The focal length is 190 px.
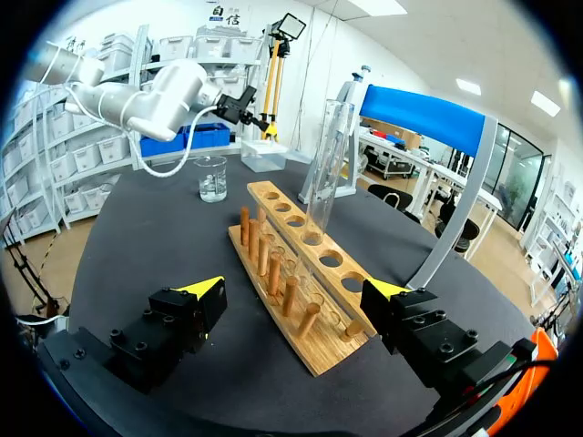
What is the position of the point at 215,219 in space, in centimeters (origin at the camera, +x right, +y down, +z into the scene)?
(-14.4, 1.3, 32.5)

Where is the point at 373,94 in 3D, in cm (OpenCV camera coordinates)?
(13.7, -21.0, 27.4)

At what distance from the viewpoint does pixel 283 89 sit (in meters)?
2.12

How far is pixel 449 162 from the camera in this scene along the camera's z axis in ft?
13.19

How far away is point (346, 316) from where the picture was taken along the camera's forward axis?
18.6 centimetres

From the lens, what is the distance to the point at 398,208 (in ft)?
3.66

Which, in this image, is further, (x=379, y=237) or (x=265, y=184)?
(x=379, y=237)

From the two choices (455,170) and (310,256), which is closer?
(310,256)

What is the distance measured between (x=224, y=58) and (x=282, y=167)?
1.46 metres

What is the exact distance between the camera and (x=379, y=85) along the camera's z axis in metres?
2.85

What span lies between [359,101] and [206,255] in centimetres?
35.0

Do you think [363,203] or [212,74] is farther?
[212,74]

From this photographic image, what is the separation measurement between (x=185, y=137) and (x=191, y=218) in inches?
57.72

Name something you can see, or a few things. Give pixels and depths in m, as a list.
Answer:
- test tube (327, 163): 0.138 m
- rack (301, 301): 0.196 m

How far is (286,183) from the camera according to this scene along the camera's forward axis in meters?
0.49

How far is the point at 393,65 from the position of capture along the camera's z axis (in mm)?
2723

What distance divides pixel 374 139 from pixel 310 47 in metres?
1.64

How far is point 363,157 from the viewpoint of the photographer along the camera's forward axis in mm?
2909
